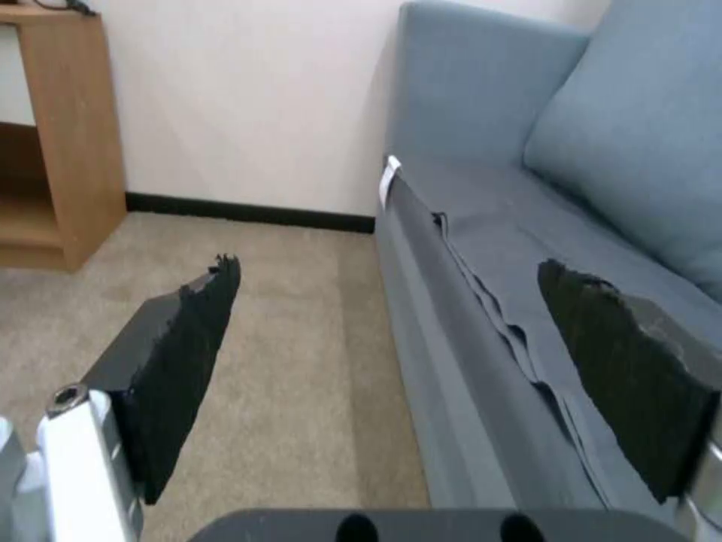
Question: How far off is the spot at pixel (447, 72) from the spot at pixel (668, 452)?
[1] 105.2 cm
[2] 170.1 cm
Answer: [1]

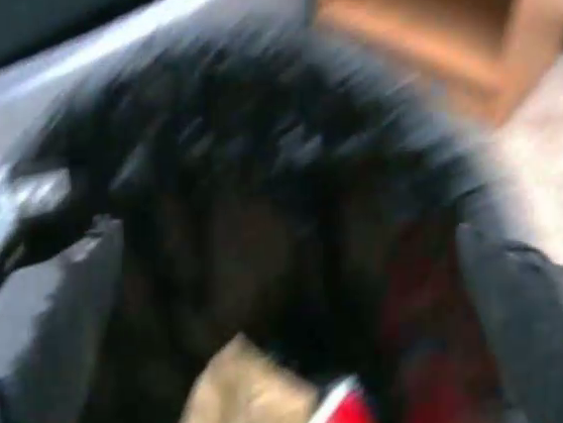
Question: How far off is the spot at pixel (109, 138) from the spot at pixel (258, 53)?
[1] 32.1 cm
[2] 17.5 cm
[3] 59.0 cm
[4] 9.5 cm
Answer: [4]

